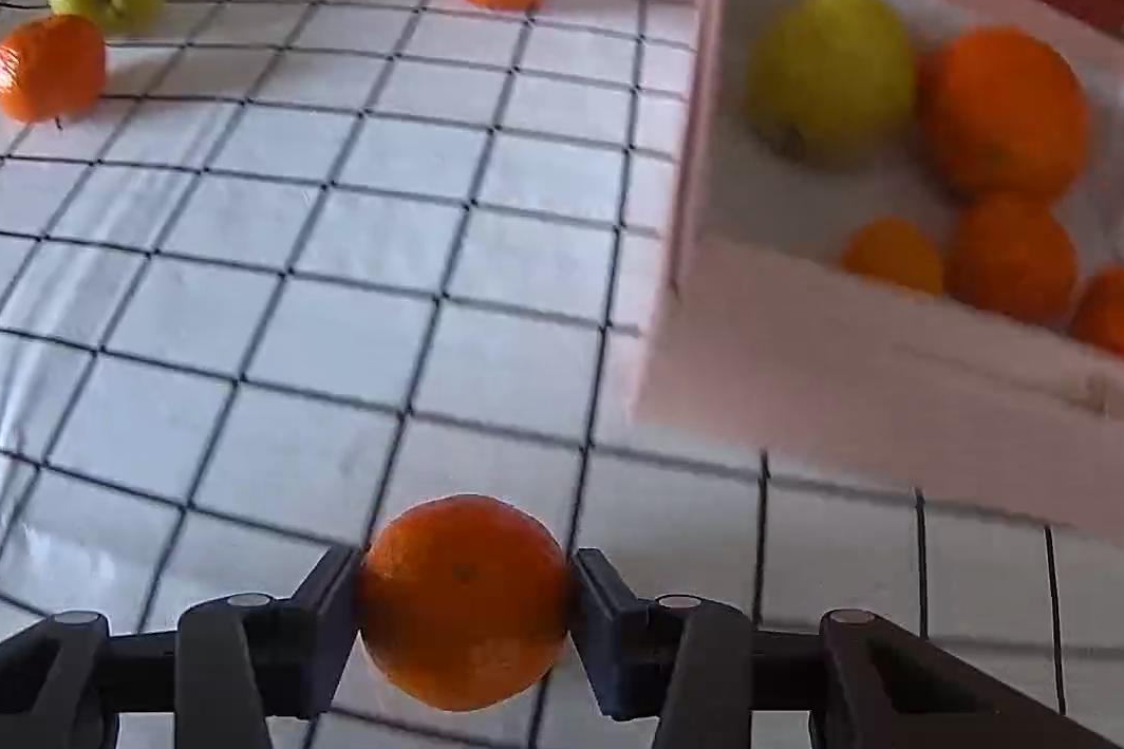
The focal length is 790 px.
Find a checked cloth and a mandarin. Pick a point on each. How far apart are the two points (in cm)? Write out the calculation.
Checked cloth: at (199, 323), depth ~ 22.0 cm
Mandarin: at (463, 603), depth ~ 12.0 cm
Gap in the image plane ~ 9.2 cm
Depth gap = 22.0 - 12.0 = 10.0 cm
Distance = sqrt(gap in the image plane**2 + depth gap**2) = sqrt(9.2**2 + 10.0**2) = 13.6 cm
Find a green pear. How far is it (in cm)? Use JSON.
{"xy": [832, 75], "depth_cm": 22.0}
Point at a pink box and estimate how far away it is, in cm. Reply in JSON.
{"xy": [970, 397], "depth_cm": 15.1}
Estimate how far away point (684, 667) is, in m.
0.08
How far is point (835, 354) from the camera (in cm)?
15.5
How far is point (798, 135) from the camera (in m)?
0.24
